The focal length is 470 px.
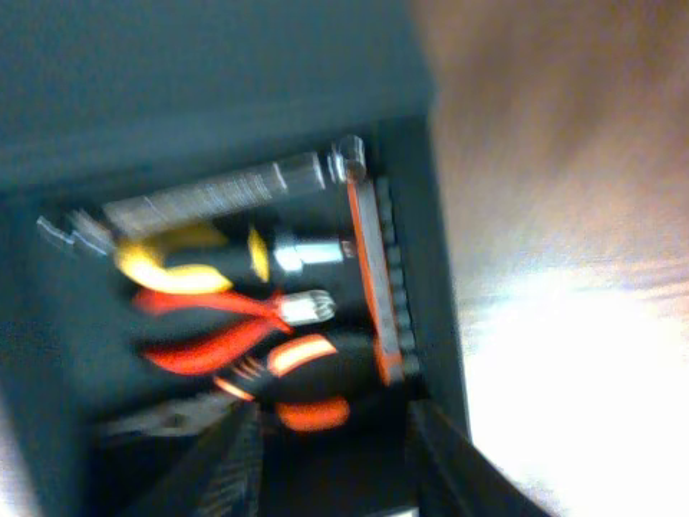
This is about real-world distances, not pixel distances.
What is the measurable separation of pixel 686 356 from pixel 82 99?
40.8 centimetres

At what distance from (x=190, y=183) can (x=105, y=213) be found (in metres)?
0.047

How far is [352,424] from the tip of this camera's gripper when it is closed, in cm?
20.0

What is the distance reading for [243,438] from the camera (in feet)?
0.257

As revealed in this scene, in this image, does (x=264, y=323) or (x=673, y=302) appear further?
(x=673, y=302)

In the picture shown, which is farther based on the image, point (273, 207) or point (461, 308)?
point (461, 308)

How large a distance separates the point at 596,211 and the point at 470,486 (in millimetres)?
295

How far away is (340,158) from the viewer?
26.2 centimetres

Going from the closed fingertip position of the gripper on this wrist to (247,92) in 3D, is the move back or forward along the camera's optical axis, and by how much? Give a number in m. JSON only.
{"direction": "forward", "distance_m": 0.083}

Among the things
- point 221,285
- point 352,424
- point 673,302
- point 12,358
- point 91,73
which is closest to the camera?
point 91,73

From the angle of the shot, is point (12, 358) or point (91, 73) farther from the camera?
point (12, 358)

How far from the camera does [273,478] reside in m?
0.252

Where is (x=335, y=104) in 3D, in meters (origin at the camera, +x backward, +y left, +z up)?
(-0.183, 0.004, 0.061)

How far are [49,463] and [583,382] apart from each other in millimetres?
328

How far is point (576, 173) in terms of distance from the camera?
30.1 cm

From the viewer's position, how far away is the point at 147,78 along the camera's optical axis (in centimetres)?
17.3

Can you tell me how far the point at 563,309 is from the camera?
31.4 centimetres

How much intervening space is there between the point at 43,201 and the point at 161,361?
0.343ft

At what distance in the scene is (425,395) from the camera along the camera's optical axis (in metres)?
0.276

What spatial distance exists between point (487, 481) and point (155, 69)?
17.7 cm

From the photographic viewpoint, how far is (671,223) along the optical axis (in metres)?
0.321

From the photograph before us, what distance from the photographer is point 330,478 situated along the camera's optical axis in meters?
0.245

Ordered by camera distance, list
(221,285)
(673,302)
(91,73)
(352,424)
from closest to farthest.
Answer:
1. (91,73)
2. (221,285)
3. (352,424)
4. (673,302)

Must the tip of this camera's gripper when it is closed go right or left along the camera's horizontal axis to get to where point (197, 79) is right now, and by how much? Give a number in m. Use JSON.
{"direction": "left", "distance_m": 0.054}

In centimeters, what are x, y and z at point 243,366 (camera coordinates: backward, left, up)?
(-26.9, 5.9, -6.3)

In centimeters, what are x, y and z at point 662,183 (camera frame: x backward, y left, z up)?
(-31.5, -21.4, 5.1)

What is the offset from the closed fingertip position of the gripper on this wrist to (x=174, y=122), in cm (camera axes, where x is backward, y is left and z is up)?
(-7.7, 6.1, 8.4)
